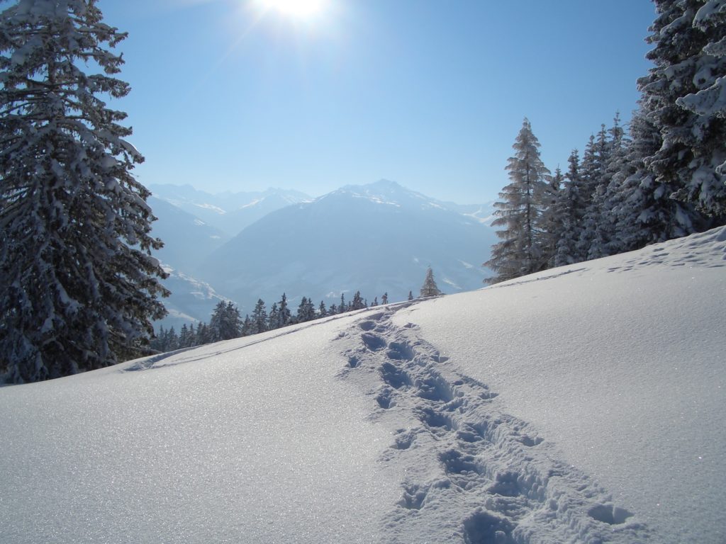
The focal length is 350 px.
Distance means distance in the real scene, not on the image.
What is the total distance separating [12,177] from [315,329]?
869cm

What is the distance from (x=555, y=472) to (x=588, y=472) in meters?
0.18

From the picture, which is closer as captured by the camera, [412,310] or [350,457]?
[350,457]

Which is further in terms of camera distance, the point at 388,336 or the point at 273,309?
the point at 273,309

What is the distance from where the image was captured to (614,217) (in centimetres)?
1992

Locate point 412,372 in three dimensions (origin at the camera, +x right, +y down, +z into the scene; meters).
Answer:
(0.58, 1.15, 4.02)

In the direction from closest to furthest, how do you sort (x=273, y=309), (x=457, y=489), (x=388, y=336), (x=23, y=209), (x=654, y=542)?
1. (x=654, y=542)
2. (x=457, y=489)
3. (x=388, y=336)
4. (x=23, y=209)
5. (x=273, y=309)

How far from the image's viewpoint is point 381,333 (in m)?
5.39

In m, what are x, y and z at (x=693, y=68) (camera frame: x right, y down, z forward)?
(10.48, -6.46, 11.08)

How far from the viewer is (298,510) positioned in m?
2.10

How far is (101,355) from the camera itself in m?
8.77

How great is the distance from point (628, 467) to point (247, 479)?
8.08ft

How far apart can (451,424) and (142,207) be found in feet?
33.7

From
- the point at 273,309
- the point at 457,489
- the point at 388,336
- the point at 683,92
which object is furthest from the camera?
the point at 273,309

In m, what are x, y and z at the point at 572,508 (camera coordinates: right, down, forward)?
(1.20, 1.35, 2.00)

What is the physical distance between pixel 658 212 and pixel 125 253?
23451mm

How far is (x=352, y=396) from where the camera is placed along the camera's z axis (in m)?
3.58

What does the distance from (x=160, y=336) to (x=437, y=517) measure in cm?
7468

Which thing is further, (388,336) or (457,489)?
(388,336)

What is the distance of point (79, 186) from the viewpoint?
8.74 metres

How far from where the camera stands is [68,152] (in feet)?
29.3

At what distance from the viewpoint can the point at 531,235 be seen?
76.2 ft

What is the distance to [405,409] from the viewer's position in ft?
10.9
